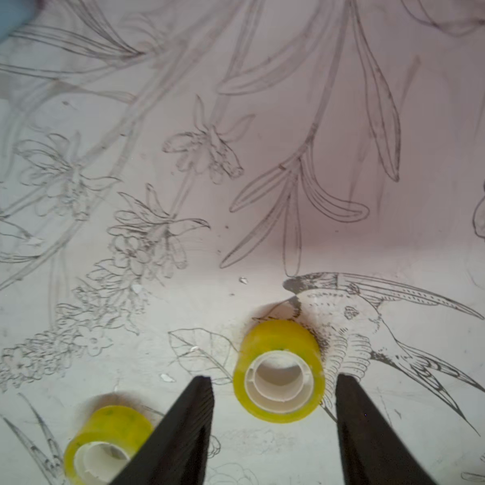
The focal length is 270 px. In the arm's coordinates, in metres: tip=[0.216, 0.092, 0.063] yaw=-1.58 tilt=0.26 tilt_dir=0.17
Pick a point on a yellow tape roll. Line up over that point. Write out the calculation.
Yellow tape roll: pixel (278, 371)
Where the gripper would land: (280, 312)
Gap right in the picture ≈ -0.001 m
Gap up in the picture ≈ -0.035 m
Picture right, in the arm's axes = (cos(yaw), sin(yaw)) = (cos(-1.58), sin(-1.58)) = (-0.009, -1.000)
Picture up, in the arm's axes = (-sin(yaw), cos(yaw)) = (1.000, -0.009)
Move = gap right · picture right + gap up · picture up = -0.001 · (-0.009, -1.000) + (-0.035) · (1.000, -0.009) = (-0.035, 0.001) m
Target = tip + move = (0.216, 0.092) + (-0.035, 0.001) = (0.181, 0.093) m
Distance to move = √((-0.035)² + 0.001²) = 0.035 m
Lined up already (within 0.02 m)? 0.035 ≥ 0.02, so no
